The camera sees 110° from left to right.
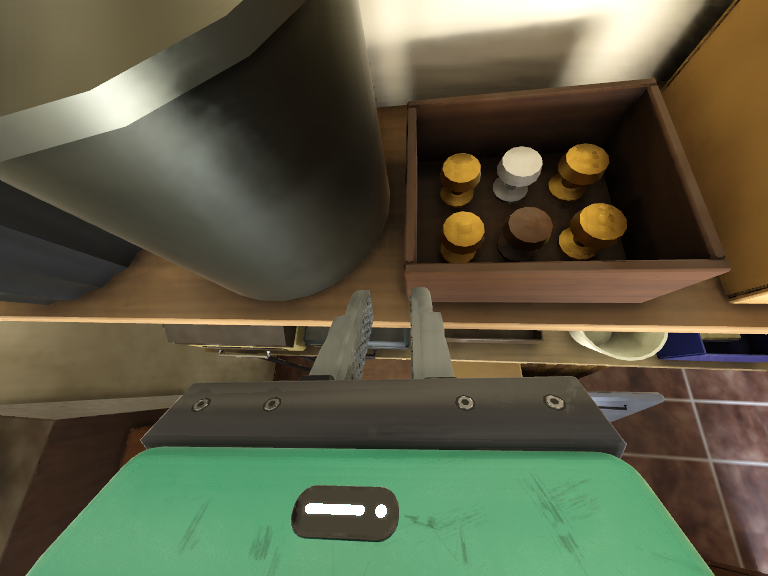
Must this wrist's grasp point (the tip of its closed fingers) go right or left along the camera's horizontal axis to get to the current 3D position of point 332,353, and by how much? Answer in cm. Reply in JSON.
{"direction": "left", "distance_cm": 2.5}

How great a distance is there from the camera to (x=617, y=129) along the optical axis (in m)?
0.237

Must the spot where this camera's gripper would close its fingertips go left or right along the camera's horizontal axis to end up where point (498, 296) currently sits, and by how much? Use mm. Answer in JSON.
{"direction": "right", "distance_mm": 88}

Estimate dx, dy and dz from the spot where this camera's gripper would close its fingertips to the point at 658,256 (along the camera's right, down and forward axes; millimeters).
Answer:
(194, -32, 32)

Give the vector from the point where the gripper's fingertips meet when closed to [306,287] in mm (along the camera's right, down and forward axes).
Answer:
(-74, -10, 79)

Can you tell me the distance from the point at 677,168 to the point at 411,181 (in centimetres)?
17.7

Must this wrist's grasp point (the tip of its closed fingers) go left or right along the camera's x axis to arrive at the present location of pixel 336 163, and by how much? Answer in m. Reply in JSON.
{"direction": "left", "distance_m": 0.032}

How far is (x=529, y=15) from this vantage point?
0.246m

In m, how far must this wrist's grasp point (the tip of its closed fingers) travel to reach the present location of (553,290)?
0.126

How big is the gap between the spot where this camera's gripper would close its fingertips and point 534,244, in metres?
0.124

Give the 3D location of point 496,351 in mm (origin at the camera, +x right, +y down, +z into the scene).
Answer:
(248, 140, 599)

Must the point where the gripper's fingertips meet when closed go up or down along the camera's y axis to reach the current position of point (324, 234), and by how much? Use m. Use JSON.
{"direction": "up", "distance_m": 0.047}

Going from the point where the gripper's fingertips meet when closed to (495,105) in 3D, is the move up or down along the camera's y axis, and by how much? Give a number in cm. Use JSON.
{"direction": "up", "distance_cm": 16.1}

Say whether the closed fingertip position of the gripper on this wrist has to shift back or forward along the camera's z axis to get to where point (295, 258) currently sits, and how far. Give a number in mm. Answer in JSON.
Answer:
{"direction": "forward", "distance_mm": 33}

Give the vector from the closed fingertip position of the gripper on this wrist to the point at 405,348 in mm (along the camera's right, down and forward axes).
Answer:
(43, 125, 437)

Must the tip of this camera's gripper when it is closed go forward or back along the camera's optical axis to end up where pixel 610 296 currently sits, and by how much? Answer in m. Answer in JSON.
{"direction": "forward", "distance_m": 0.043}

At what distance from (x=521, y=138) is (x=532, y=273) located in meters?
0.159

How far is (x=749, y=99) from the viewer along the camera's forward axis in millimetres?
199

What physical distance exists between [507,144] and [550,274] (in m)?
0.158

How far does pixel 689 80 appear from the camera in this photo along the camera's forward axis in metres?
0.243
